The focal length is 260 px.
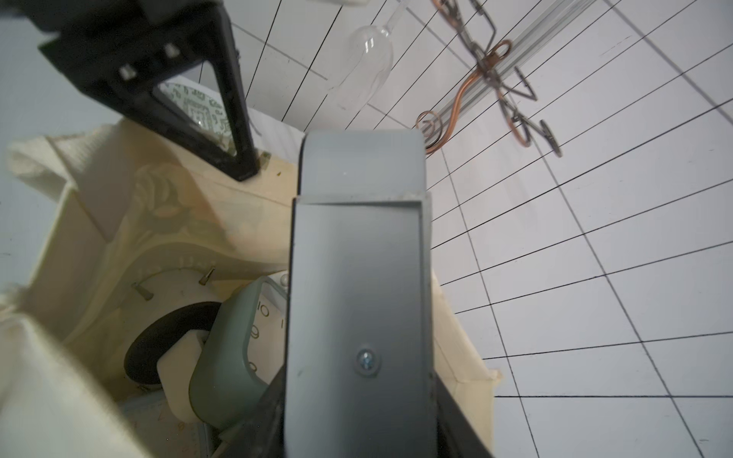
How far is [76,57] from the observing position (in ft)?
0.31

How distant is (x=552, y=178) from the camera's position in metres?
0.42

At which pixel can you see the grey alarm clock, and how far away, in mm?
[221, 368], 162 mm

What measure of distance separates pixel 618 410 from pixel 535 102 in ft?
1.49

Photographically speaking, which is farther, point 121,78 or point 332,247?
point 121,78

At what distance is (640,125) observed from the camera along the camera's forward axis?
0.35 metres

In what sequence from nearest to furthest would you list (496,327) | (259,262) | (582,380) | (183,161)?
(183,161)
(259,262)
(582,380)
(496,327)

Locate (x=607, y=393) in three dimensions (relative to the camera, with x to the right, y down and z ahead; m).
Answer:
(0.320, 0.197, 0.327)

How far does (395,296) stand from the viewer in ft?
0.24

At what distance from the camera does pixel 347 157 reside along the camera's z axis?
8.4 centimetres

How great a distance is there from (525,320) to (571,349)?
63mm

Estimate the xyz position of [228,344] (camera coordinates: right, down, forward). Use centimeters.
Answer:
(-8.7, 7.3, 17.3)

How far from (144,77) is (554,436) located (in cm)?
55.4

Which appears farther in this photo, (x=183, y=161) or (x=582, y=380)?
(x=582, y=380)

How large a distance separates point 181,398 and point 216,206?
12.1cm

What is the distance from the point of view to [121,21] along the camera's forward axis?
0.09 metres

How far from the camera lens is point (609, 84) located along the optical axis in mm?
390

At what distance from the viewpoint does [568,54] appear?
44.2 cm
